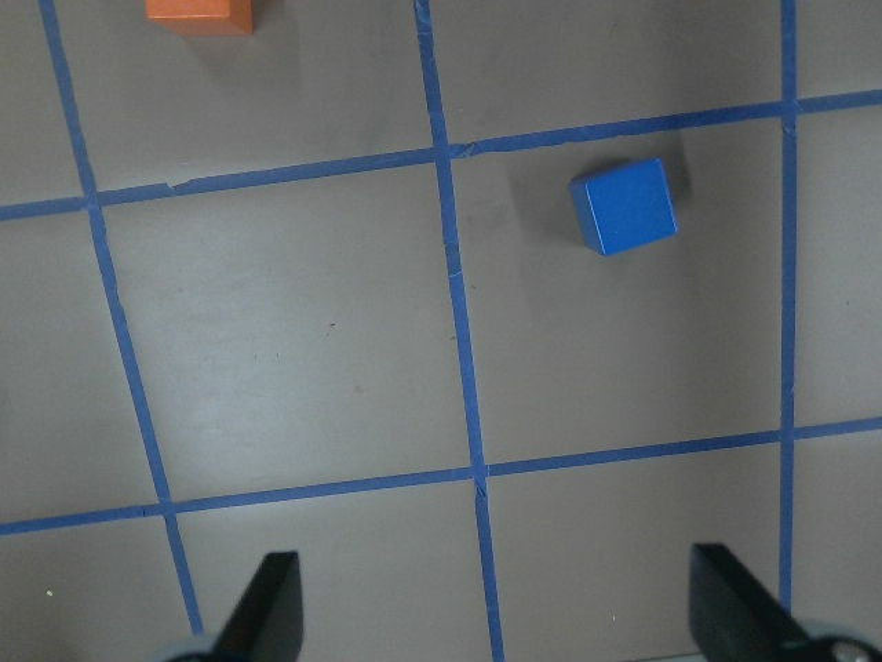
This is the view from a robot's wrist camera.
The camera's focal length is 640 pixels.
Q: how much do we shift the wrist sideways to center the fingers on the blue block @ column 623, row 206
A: 9.9 centimeters to the right
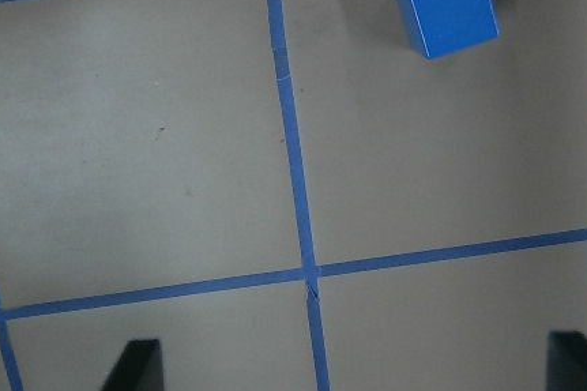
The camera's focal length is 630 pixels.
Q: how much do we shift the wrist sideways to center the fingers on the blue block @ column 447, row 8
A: 7.8 centimeters to the right
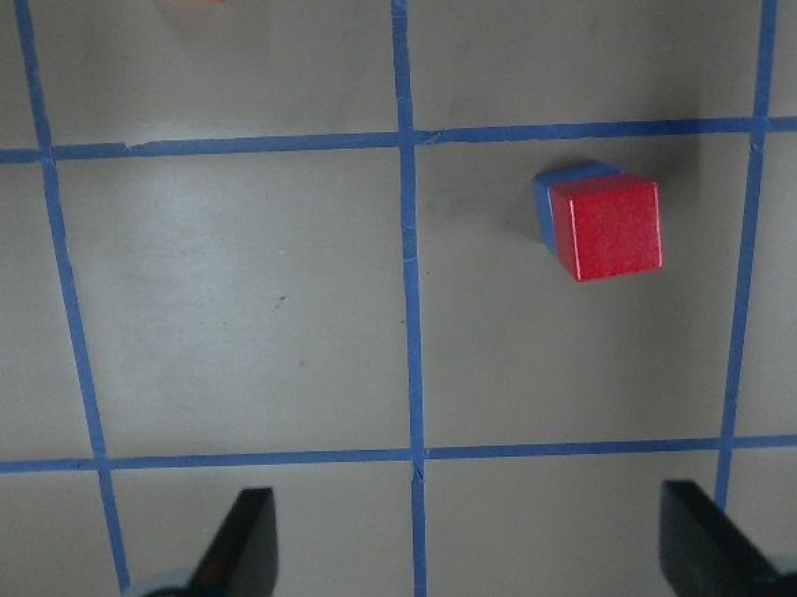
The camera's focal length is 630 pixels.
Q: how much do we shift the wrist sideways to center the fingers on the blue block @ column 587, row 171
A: 9.8 centimeters to the right
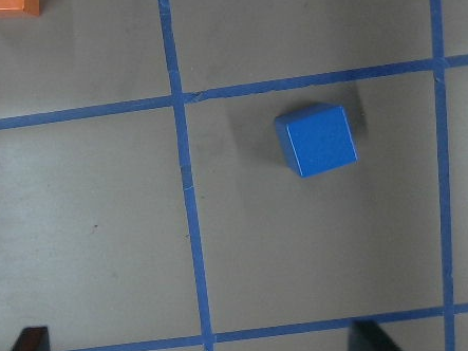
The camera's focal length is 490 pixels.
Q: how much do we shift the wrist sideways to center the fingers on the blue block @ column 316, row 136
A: 11.7 centimeters to the right
